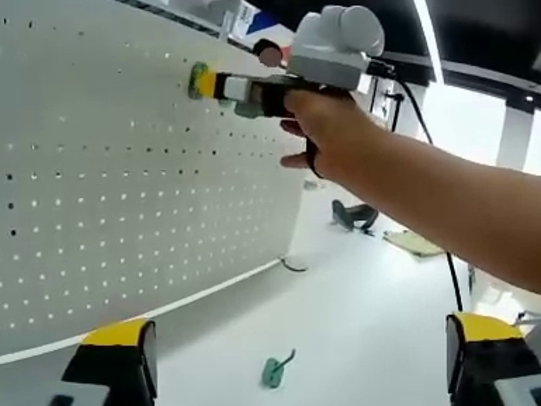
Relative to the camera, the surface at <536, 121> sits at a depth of 382.1 cm.
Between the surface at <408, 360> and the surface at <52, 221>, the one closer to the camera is the surface at <52, 221>.
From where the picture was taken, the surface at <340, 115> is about 22.4 cm away.
